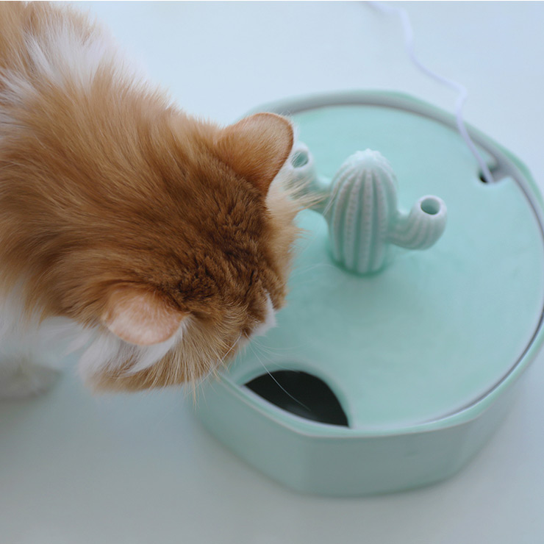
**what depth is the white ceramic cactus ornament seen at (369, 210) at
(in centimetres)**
49 cm.

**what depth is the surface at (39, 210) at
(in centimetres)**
42 cm.

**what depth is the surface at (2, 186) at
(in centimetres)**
42 cm.

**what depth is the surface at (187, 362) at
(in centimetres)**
44 cm.

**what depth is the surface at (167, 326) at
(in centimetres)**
38 cm.

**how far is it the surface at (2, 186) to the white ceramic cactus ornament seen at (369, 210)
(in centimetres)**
19 cm.

